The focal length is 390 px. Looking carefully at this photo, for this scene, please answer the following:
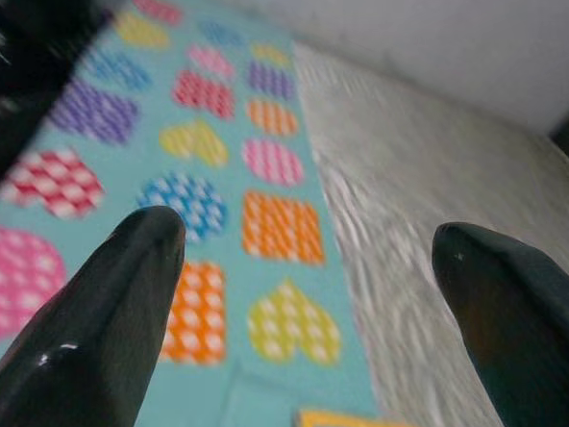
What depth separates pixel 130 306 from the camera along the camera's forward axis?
0.07 m

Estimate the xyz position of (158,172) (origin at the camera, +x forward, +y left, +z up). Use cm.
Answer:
(61.1, 19.7, 6.4)

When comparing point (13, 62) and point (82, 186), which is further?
point (13, 62)

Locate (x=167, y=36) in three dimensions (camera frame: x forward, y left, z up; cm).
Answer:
(92.6, 27.8, 42.3)

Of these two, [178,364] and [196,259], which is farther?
[196,259]

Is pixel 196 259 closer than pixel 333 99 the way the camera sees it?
Yes

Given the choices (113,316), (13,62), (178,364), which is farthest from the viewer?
(13,62)

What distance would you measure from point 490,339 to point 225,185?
1.951 feet

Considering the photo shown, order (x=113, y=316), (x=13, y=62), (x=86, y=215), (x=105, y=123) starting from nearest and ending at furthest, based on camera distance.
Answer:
1. (x=113, y=316)
2. (x=86, y=215)
3. (x=105, y=123)
4. (x=13, y=62)

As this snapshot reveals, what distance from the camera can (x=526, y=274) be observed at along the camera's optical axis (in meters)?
0.07

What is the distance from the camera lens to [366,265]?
2.125 feet

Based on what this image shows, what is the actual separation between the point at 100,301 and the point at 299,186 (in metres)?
0.67

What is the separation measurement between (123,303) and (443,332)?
628 mm

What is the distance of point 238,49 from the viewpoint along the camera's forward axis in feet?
3.42

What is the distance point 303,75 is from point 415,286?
705 mm

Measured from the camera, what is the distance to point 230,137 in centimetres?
75.2

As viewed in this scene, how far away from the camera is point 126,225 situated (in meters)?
0.09

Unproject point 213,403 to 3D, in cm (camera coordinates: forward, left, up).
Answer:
(39.9, 7.2, -19.2)

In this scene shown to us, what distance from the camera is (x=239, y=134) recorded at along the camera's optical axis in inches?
30.45

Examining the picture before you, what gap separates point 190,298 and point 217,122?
405 millimetres

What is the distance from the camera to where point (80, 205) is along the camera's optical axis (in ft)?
1.69

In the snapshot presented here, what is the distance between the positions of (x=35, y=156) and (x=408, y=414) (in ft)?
1.96

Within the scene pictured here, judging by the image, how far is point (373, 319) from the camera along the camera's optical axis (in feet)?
1.87
